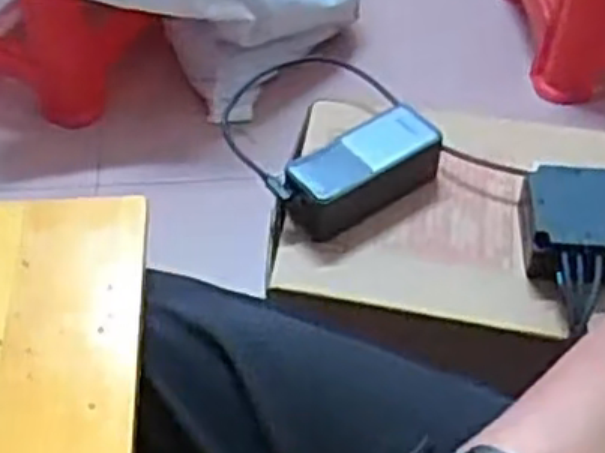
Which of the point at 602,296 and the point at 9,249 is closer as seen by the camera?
the point at 9,249

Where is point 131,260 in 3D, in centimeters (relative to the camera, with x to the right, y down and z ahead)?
(-10.0, 1.9, 53.0)

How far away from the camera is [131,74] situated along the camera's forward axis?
1.203 m

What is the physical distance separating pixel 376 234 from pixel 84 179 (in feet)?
1.722

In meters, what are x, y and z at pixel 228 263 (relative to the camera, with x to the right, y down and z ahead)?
(-0.093, 0.044, 1.142)

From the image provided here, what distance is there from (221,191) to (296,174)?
0.424 meters

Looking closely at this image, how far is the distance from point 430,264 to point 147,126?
61.2 centimetres

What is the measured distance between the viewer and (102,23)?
114.2 cm

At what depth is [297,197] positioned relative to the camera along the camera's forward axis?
2.510ft

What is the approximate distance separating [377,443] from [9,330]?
215mm

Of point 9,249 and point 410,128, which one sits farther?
point 410,128

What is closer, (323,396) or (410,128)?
(323,396)

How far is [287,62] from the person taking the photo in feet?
4.038

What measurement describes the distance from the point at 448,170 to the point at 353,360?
0.933 ft

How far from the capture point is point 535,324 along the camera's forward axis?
2.363 ft

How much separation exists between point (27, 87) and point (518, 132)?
0.669 metres

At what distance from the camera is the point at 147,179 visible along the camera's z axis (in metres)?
1.167

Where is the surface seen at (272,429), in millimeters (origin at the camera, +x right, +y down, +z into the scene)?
(-19, 112, 531)

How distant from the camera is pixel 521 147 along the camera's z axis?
0.818 m

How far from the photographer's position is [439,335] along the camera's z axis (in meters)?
0.712

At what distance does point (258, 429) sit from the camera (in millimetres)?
527
